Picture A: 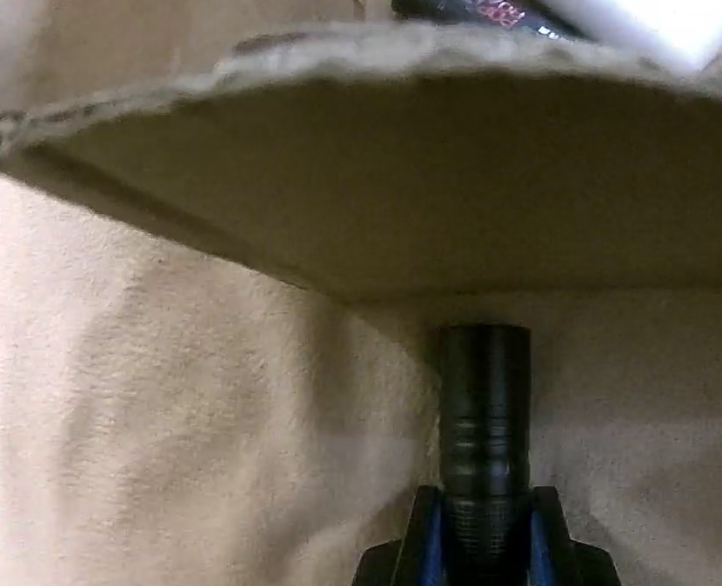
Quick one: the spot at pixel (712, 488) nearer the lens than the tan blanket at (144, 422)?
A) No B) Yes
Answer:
B
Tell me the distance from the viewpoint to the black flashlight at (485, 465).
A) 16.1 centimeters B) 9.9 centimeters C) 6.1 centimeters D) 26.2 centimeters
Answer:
B
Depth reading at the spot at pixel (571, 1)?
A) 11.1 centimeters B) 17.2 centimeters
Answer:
A
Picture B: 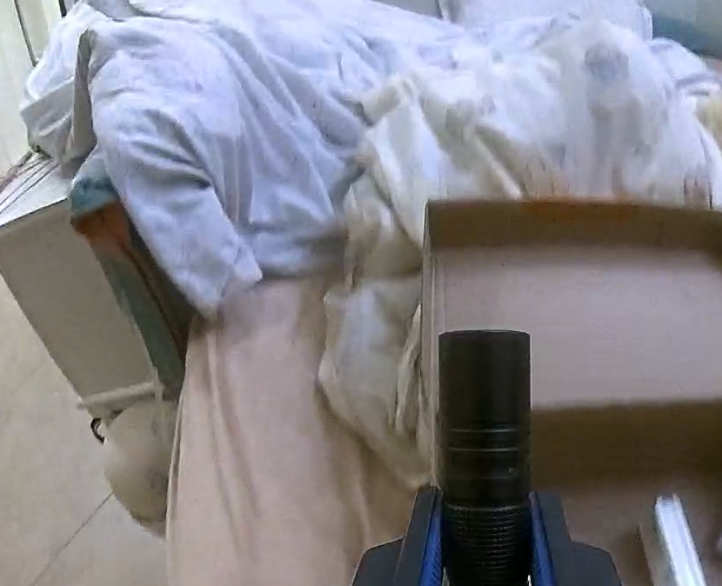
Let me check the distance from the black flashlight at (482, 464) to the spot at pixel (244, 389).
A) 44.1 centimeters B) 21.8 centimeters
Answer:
A
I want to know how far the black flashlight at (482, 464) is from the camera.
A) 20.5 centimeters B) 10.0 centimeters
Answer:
B
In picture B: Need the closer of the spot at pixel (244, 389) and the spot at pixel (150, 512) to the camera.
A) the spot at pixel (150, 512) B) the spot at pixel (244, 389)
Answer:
B
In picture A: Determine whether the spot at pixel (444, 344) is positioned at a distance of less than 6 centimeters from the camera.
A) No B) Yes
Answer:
A
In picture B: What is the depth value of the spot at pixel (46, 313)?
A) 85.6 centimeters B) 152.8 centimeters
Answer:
A
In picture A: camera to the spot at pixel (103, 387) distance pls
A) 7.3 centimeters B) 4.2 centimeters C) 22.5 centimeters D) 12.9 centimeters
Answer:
D
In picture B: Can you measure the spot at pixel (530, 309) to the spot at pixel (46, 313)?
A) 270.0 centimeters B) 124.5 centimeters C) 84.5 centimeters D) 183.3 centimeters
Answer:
C
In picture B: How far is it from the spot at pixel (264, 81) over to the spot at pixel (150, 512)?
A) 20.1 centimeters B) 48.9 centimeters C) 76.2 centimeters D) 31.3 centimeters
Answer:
C
